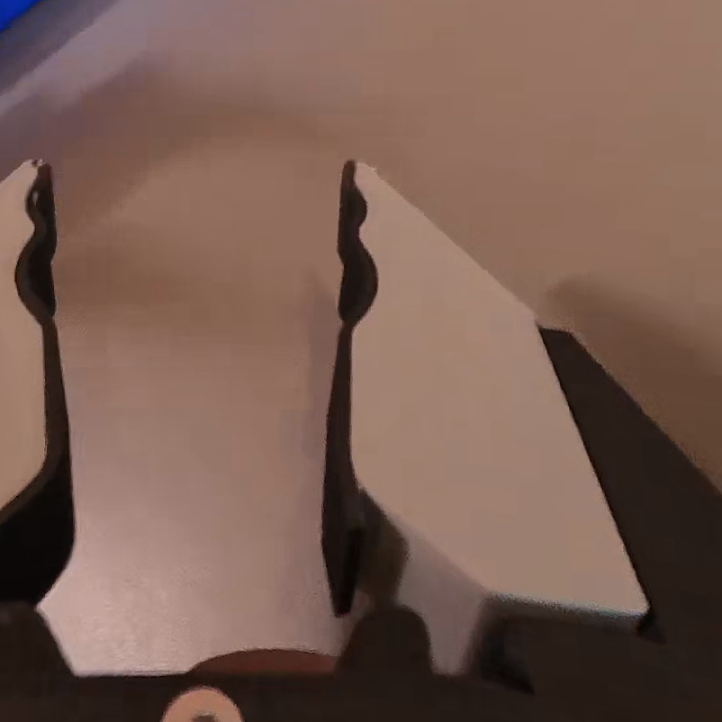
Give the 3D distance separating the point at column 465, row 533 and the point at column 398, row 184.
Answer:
about 15.5 centimeters
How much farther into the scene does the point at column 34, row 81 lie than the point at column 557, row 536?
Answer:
about 21.8 centimeters
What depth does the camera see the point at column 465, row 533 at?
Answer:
about 7.5 centimeters
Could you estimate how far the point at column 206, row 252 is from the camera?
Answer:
about 22.3 centimeters
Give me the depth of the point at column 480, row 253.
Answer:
about 19.8 centimeters
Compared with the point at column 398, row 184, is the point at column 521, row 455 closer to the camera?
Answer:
yes
